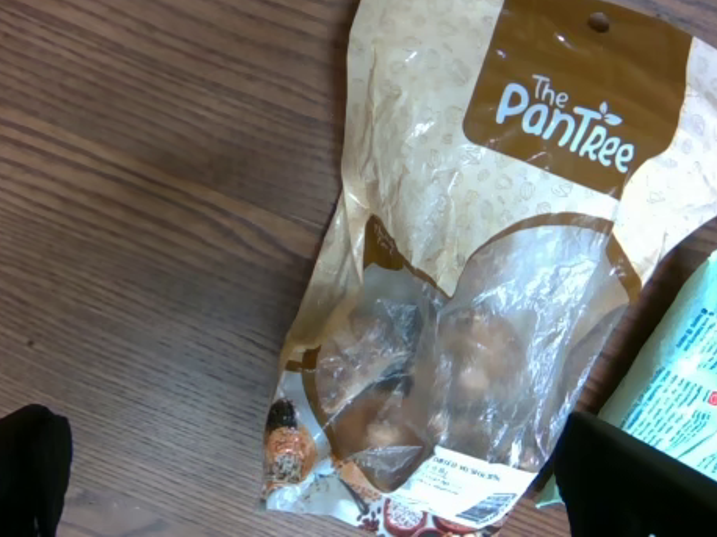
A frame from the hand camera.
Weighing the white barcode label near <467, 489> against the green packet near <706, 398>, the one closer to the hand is the white barcode label.
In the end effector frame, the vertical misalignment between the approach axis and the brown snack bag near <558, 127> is 0.039 m up.
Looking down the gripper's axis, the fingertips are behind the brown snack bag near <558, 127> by 0.090 m.
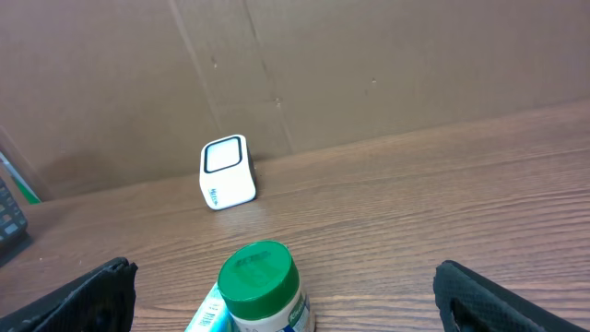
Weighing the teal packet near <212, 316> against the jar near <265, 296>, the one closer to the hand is the jar.
